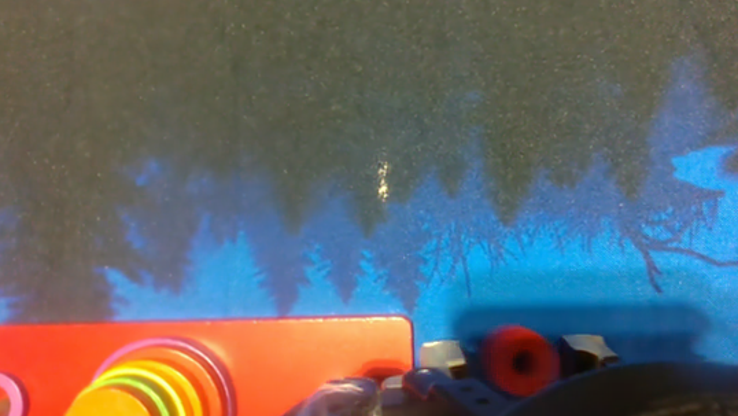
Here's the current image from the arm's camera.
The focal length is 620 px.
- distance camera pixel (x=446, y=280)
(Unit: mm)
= 233
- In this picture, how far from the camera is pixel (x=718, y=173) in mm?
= 227
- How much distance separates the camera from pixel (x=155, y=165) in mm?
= 245
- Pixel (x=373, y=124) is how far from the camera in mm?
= 239
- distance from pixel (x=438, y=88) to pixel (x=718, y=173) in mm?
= 110
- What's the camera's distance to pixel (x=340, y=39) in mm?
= 242
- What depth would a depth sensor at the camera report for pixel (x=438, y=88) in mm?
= 238
